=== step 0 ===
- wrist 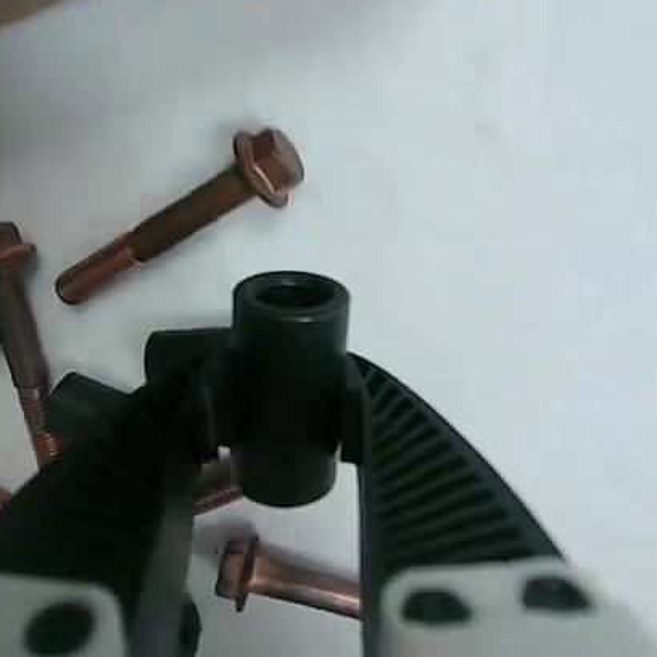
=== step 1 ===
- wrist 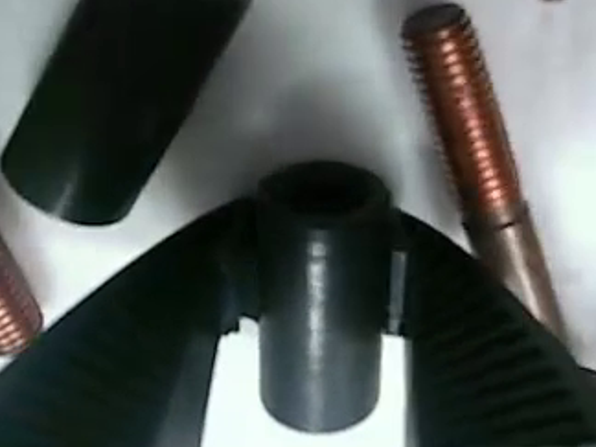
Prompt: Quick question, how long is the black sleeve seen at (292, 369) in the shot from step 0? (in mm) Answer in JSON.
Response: {"result_mm": 43}

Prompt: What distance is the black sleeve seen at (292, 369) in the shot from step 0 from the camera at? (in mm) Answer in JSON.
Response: {"result_mm": 125}

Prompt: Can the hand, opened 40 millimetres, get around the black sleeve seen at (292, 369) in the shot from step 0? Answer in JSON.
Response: {"result": true}

